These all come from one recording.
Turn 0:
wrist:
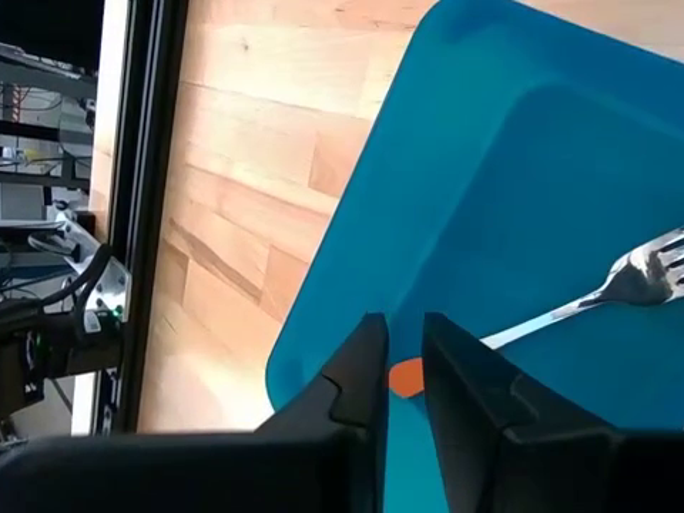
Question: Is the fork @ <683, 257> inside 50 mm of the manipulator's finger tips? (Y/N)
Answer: N.

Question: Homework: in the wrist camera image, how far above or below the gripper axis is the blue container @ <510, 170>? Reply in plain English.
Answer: The up/down offset of the blue container @ <510, 170> from the tool axis, in the gripper's frame, is 19 mm up.

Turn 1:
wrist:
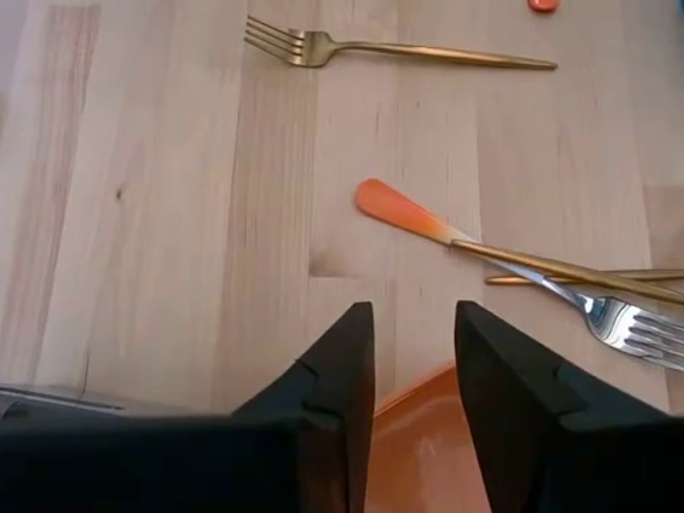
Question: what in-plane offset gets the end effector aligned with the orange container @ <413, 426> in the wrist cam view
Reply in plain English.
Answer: Getting the TCP in line with the orange container @ <413, 426> takes 14 mm right and 106 mm down.

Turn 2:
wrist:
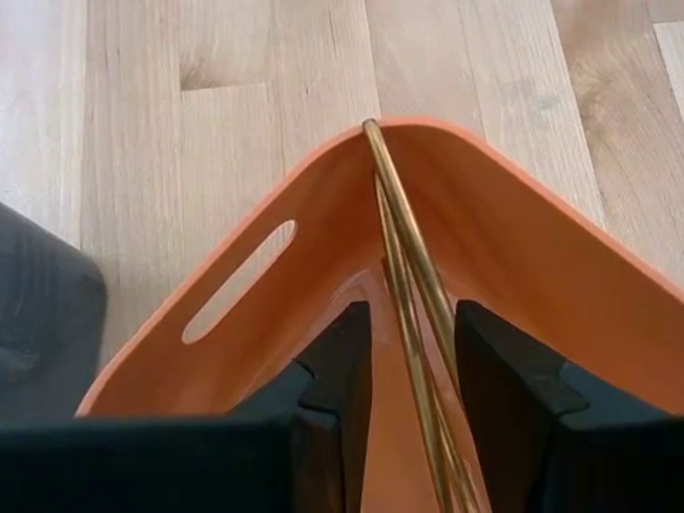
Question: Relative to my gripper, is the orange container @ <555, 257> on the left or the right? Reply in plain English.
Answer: To center on the orange container @ <555, 257>, the arm must translate right.

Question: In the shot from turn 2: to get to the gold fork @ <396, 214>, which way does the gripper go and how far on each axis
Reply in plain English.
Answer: The move that takes the tool tip to the gold fork @ <396, 214>, in its own frame, is 2 mm left, 23 mm up and 25 mm forward.

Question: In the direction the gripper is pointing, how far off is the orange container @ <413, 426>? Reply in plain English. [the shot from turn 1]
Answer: Ignoring sideways offset, the orange container @ <413, 426> is ahead of the fingertips along the gripper's pointing direction by 93 mm.

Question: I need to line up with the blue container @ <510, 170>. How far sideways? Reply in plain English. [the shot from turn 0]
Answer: To be in line with the blue container @ <510, 170>, the fingertips should slide 52 mm right.

